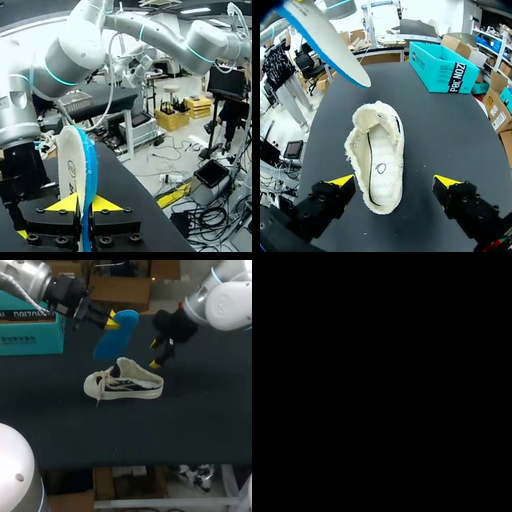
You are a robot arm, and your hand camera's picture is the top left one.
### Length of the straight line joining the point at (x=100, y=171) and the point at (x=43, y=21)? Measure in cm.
Roughly 448.8 cm

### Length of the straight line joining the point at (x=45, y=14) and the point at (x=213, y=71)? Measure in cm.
Roughly 408.2 cm

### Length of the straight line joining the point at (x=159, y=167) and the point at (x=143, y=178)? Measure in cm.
Roughly 23.1 cm

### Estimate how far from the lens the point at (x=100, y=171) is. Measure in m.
Roughly 0.605 m

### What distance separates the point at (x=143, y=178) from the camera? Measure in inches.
Roughly 62.4 in

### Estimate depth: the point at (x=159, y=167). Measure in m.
Roughly 1.696 m

